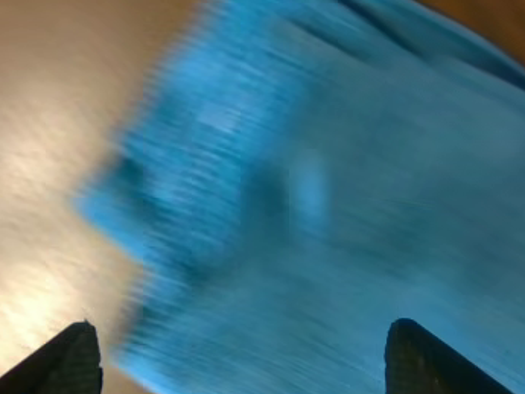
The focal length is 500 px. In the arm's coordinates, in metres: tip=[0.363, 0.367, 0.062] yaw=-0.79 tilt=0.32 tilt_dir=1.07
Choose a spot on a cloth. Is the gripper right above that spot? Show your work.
Cloth: at (356, 181)
Where the gripper would land: (256, 258)
Gap right in the picture ≈ 0.031 m
Gap up in the picture ≈ 0.027 m
Picture right, in the arm's axes = (cos(yaw), sin(yaw)) = (cos(-0.79), sin(-0.79)) = (0.704, -0.710)
Picture up, in the arm's axes = (-sin(yaw), cos(yaw)) = (0.710, 0.704)
Move = gap right × picture right + gap up × picture up = 0.031 × (0.704, -0.710) + 0.027 × (0.710, 0.704) = (0.041, -0.003) m
Target = tip + move = (0.363, 0.367) + (0.041, -0.003) = (0.404, 0.364) m
Distance to move = √(0.041² + (-0.003)²) = 0.041 m
Lined up (within 0.02 m)? 0.041 ≥ 0.02, so no
